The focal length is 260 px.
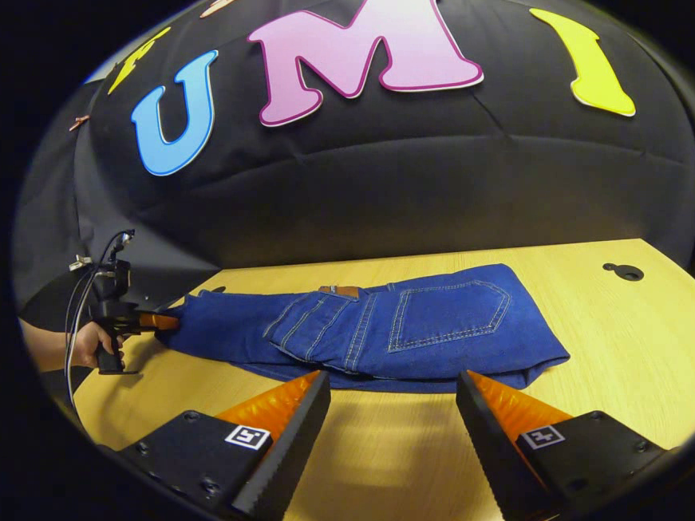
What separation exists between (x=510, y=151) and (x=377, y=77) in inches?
9.43

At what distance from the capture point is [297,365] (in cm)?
27.5

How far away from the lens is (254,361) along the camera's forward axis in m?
0.297

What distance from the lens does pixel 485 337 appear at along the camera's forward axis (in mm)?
208

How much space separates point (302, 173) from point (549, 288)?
17.48 inches

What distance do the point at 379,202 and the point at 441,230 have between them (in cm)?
12.2

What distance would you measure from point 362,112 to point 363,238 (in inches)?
10.27

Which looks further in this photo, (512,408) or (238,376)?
(238,376)

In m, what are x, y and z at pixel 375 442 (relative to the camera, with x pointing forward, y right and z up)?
(0.167, 0.016, -0.176)

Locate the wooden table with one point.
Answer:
(632, 349)

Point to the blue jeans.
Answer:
(385, 333)

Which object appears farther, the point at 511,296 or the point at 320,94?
the point at 320,94

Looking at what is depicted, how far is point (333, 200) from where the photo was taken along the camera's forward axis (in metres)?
0.445

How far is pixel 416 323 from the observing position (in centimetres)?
26.3

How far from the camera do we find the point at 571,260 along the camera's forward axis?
0.988ft

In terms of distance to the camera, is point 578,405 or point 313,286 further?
point 313,286

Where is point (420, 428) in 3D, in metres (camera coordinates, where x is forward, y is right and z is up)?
(0.168, 0.056, -0.163)

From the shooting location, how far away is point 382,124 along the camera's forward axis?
33.6cm

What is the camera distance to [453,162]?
0.341 meters
